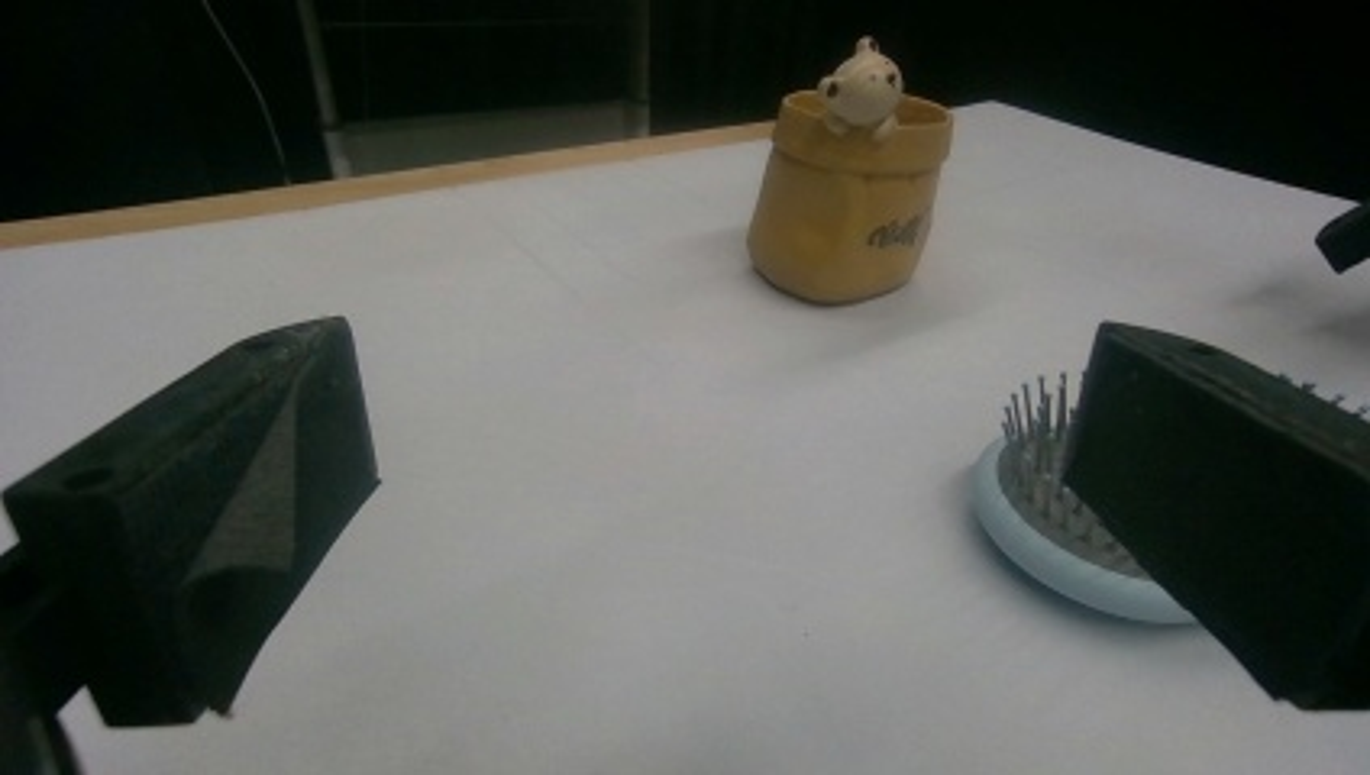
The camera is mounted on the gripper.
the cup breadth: 7 cm
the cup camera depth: 29 cm
